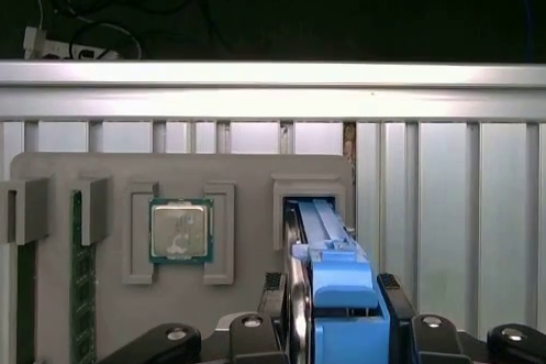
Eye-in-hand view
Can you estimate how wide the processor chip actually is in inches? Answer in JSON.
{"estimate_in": 1.4}
